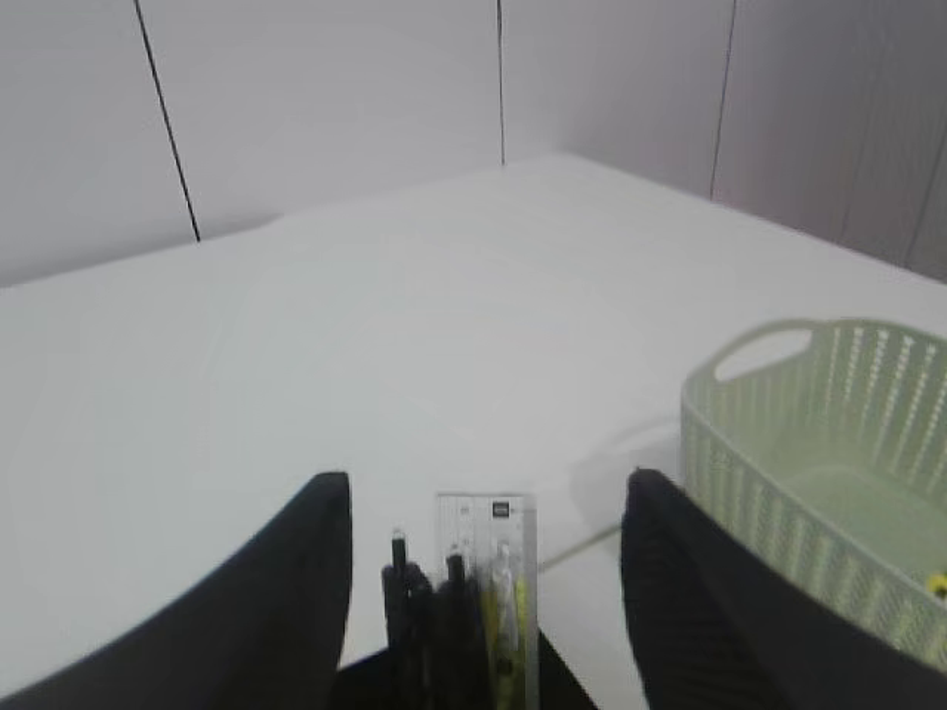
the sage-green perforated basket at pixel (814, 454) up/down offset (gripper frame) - Down by 14.4 cm
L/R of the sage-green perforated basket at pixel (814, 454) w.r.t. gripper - Right
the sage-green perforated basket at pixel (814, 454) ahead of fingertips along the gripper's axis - 26.5 cm
